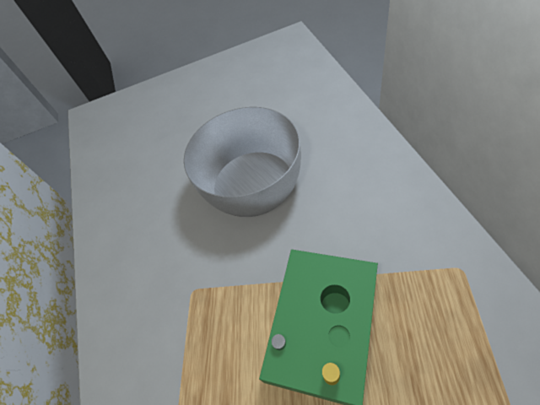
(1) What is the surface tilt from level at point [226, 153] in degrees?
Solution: roughly 64 degrees
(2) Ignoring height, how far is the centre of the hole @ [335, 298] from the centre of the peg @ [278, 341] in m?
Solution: roughly 0.09 metres
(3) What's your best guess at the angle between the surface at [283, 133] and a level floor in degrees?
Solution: roughly 81 degrees
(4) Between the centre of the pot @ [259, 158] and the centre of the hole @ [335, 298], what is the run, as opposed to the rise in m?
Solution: roughly 0.25 metres
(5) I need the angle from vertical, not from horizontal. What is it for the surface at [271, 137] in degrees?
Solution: roughly 18 degrees
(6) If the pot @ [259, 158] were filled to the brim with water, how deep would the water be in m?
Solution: roughly 0.09 metres
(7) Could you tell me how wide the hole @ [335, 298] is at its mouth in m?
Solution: roughly 0.04 metres
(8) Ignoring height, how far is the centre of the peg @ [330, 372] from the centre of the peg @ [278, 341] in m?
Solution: roughly 0.07 metres
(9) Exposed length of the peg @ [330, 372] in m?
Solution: roughly 0.03 metres
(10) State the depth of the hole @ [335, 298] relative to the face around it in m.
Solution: roughly 0.03 metres
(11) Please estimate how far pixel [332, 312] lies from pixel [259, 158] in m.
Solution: roughly 0.30 metres
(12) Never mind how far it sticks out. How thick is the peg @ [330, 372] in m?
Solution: roughly 0.02 metres
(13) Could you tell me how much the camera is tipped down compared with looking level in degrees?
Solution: roughly 55 degrees
